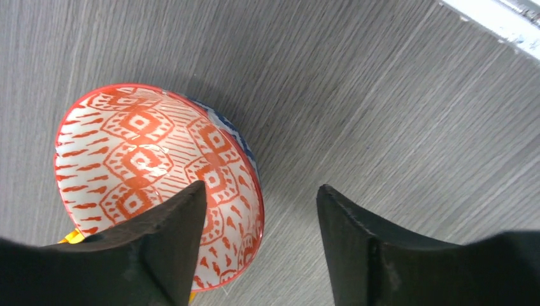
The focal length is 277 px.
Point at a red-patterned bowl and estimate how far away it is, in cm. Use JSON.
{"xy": [146, 165], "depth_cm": 17.9}
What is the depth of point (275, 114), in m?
0.17
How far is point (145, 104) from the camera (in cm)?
14.8
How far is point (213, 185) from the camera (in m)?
0.18
